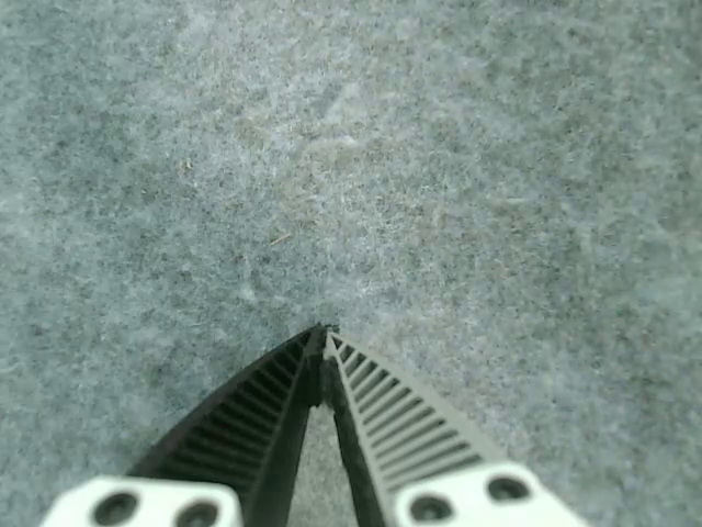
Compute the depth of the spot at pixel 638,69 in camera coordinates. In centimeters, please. 14.3 centimeters
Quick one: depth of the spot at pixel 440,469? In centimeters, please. 7.7 centimeters
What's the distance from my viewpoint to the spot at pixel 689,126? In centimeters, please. 14.1 centimeters
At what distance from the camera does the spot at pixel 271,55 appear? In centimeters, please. 14.5 centimeters
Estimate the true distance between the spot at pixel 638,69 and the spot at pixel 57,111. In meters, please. 0.168 meters
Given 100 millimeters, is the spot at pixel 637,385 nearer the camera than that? No
